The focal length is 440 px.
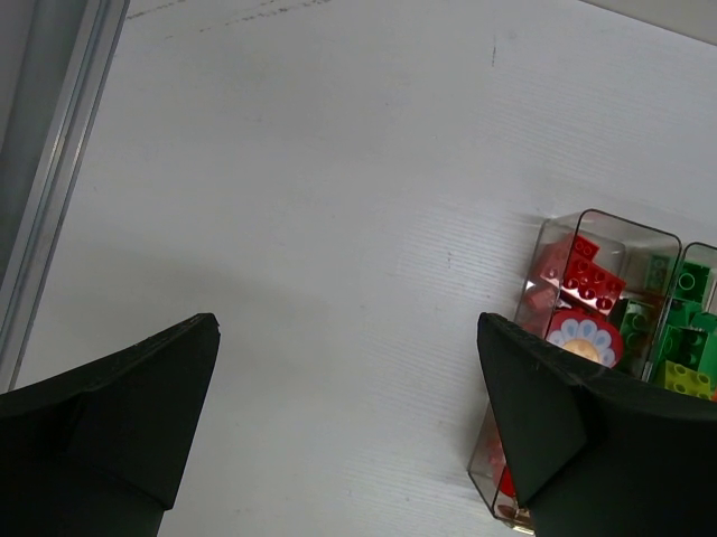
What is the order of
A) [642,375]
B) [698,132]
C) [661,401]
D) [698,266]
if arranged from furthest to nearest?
[698,132] > [698,266] > [642,375] > [661,401]

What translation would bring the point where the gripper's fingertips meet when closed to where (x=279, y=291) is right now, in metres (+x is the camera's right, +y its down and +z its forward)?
(-0.061, -0.003, 0.208)

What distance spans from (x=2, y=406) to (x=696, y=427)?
104 millimetres

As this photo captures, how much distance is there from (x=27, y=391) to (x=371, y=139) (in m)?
0.32

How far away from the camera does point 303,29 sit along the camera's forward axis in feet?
1.17

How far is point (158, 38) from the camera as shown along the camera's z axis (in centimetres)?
35.1

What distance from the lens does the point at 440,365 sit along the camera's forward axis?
1.193 feet

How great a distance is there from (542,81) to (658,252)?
0.17m

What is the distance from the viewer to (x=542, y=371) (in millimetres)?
96

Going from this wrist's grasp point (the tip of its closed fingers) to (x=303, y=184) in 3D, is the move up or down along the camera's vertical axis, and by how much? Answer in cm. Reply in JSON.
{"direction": "up", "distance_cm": 9.0}

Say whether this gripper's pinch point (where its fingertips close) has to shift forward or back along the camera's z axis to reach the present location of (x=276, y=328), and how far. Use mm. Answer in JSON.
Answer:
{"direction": "forward", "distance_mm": 208}

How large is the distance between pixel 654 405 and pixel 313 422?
319 millimetres

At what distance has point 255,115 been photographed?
0.35 m

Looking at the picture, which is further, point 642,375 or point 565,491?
point 642,375

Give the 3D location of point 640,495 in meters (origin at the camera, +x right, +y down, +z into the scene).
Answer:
(0.042, 0.033, 0.065)

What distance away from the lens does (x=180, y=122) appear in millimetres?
352

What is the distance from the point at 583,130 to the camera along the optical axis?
36.8 cm

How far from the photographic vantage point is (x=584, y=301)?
349 millimetres

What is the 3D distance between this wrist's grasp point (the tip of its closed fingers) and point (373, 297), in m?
0.21

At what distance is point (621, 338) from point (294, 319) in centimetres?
25.7

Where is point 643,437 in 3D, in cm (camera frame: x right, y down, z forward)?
(4.0, 2.3, 6.2)

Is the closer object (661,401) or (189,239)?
(661,401)

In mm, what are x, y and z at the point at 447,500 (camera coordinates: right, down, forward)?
(72, 189, 365)

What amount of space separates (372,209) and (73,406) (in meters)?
0.30

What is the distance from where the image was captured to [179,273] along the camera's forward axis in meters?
0.35

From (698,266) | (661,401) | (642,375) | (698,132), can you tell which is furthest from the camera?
(698,132)

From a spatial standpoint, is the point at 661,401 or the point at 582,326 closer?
the point at 661,401
